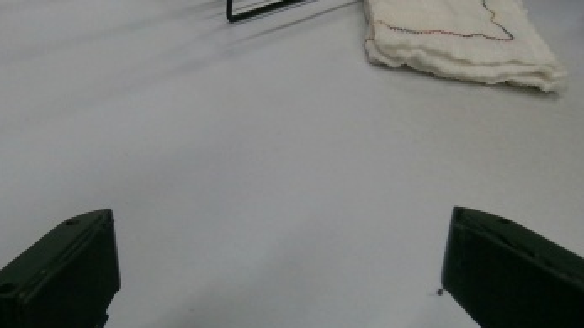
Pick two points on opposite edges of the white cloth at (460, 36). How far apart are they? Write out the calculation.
Physical span: about 13.6 cm
Edge pixels: (369, 25), (548, 47)
Apparent span = sqrt((548 - 369)^2 + (47 - 25)^2) = 180 px
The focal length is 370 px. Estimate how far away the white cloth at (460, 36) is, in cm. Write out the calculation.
Depth = focal length * physical span / apparent span = 370 * 13.6 / 180 = 28.0 cm
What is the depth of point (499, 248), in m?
0.075
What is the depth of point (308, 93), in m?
0.228
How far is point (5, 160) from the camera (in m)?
0.171
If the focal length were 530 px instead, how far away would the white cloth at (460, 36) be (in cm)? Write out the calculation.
Depth = focal length * physical span / apparent span = 530 * 13.6 / 180 = 40.0 cm
